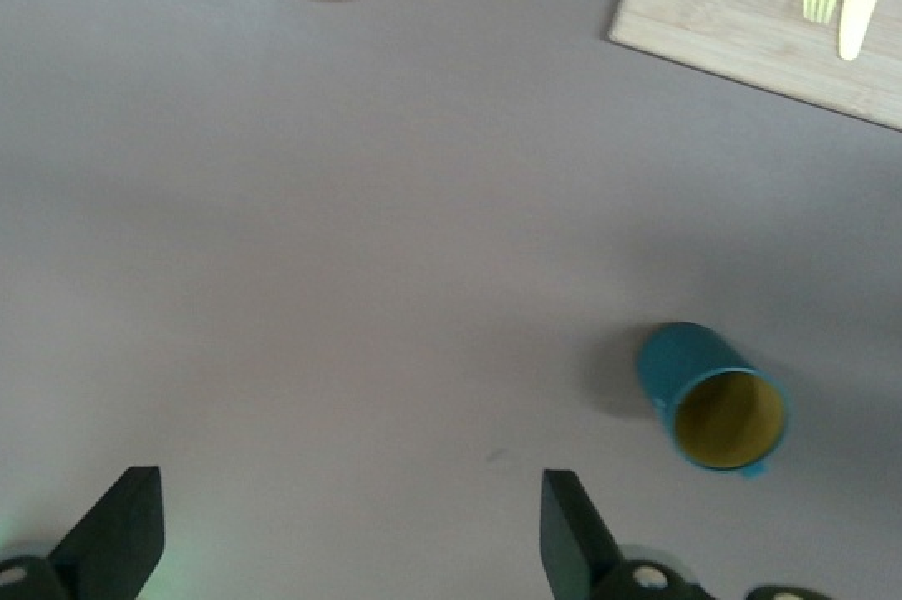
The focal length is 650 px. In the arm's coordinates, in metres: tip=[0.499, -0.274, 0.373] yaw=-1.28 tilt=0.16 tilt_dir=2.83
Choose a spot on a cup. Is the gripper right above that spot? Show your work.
Cup: at (715, 396)
Where the gripper would land: (420, 236)
Offset right in the picture ≈ 0.237 m
Offset up in the picture ≈ -0.127 m
Picture right, in the arm's axes = (cos(yaw), sin(yaw)) = (cos(-1.28), sin(-1.28)) = (0.287, -0.958)
Picture up, in the arm's axes = (-sin(yaw), cos(yaw)) = (0.958, 0.287)
Move = offset right × picture right + offset up × picture up = 0.237 × (0.287, -0.958) + (-0.127) × (0.958, 0.287) = (-0.054, -0.263) m
Goal = tip + move = (0.499, -0.274) + (-0.054, -0.263) = (0.445, -0.537) m
Length of the move = √((-0.054)² + (-0.263)²) = 0.268 m
Lined up (within 0.02 m)? 0.268 ≥ 0.02, so no
